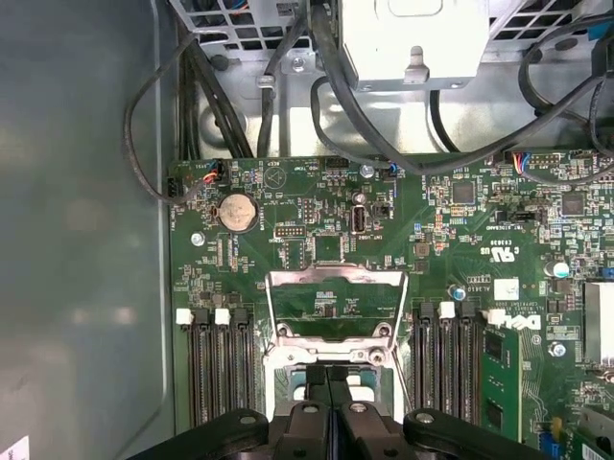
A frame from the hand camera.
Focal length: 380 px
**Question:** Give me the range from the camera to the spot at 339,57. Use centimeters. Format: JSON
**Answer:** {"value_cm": 13.7}

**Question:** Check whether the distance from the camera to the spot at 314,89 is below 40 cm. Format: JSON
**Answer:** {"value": true}

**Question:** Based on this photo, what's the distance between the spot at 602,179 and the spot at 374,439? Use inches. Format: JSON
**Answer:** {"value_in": 7.7}

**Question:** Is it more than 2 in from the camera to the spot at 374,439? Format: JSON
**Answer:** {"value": true}

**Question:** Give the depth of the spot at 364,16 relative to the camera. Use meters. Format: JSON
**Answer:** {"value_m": 0.126}

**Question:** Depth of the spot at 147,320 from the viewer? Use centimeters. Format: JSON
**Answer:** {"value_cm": 19.2}

